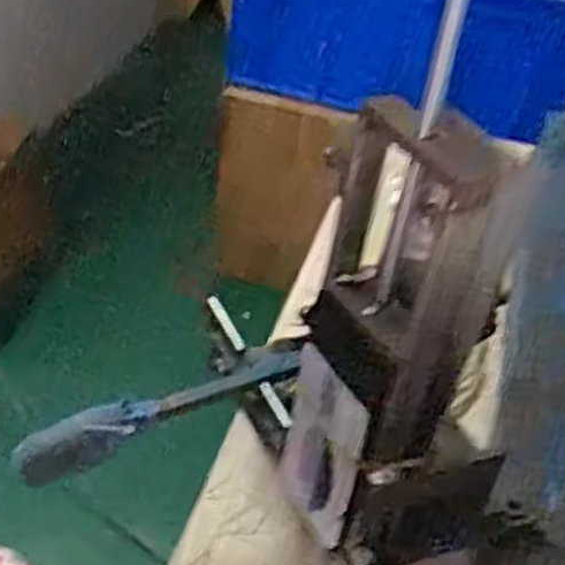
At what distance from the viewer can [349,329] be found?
36.6cm

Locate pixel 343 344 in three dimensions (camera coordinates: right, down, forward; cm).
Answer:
(2.5, 2.7, 37.1)

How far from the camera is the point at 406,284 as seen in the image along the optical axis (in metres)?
0.356

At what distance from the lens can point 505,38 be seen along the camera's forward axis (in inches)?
61.92

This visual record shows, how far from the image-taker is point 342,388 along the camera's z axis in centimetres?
37.7

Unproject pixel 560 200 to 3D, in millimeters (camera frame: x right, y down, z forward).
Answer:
(205, -57, 705)

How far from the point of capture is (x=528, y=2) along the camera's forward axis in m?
1.477

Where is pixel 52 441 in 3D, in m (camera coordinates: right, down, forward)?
(-0.118, 0.081, 0.429)

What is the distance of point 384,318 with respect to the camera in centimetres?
36.0

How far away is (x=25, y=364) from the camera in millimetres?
1414

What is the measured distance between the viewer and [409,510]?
17.55 inches

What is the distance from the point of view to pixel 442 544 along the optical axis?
45.5 cm
